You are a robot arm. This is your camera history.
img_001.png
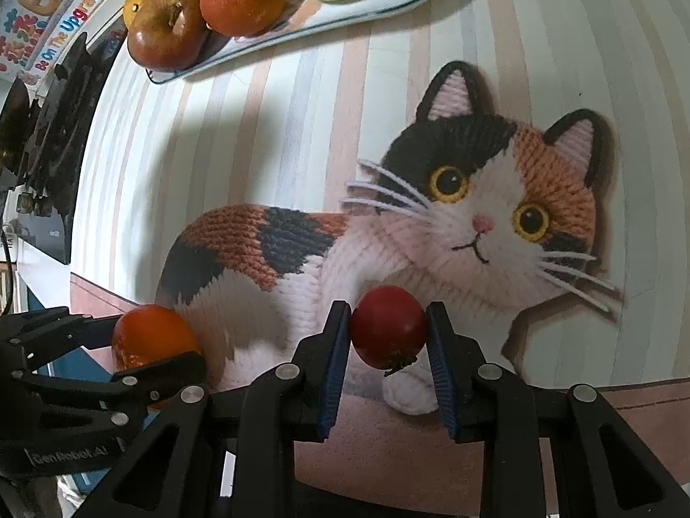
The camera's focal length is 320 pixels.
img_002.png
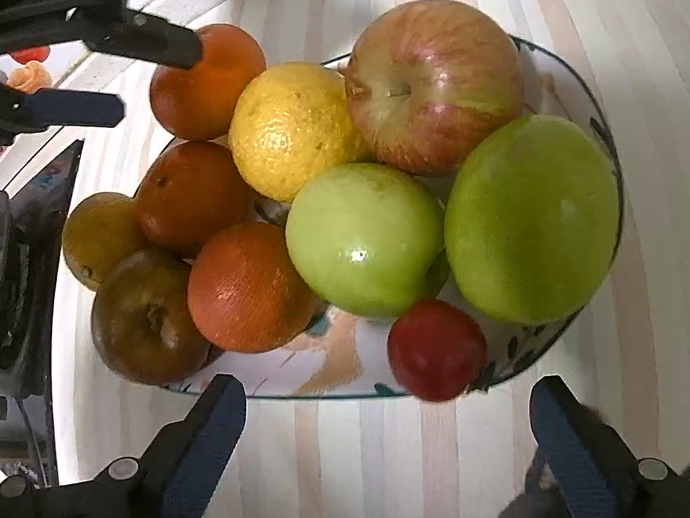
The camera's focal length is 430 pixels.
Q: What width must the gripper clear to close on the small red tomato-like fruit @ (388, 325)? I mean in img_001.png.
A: About 28mm.
